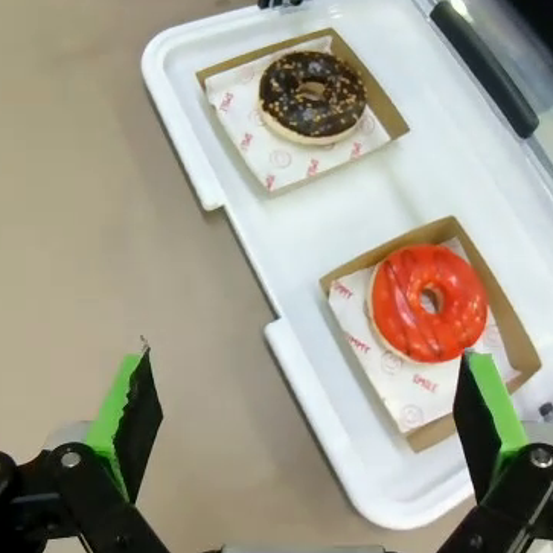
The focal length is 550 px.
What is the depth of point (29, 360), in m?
0.368
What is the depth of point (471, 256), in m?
0.431
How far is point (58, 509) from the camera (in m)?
0.087
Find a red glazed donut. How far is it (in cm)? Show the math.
Location: (418, 273)
Edges: (428, 244), (428, 363)
Apparent span = 363 - 244 = 119 px
Actual span ≈ 9.0 cm
Depth = focal length × actual span / apparent span = 550 × 9.0 / 119 = 41.6 cm
